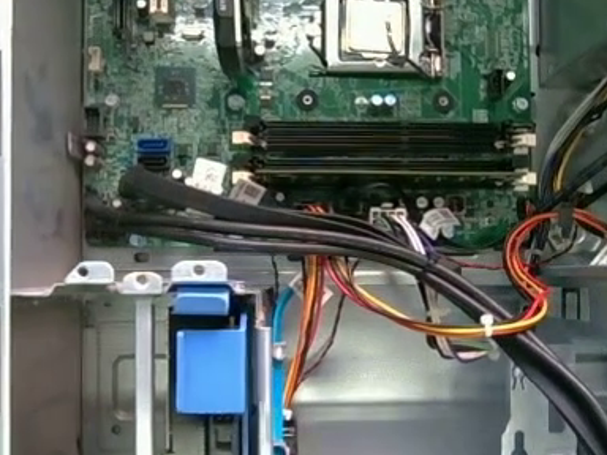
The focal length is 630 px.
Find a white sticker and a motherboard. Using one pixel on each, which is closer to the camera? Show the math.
White sticker: pixel (207, 177), depth ≈ 26.8 cm
Motherboard: pixel (302, 41), depth ≈ 34.0 cm
Comparison: 26.8 < 34.0
Closer: white sticker
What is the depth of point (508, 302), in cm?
33.5
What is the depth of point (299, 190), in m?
0.325
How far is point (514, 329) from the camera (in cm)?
25.7
